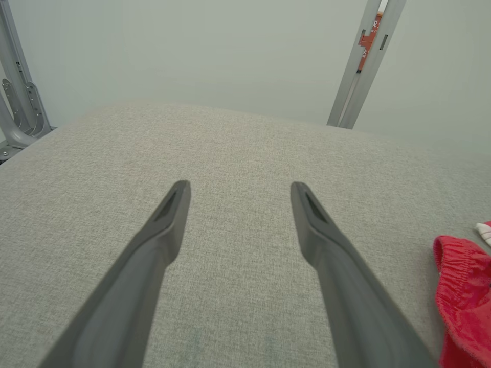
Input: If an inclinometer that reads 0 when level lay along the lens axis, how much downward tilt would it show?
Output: 43°
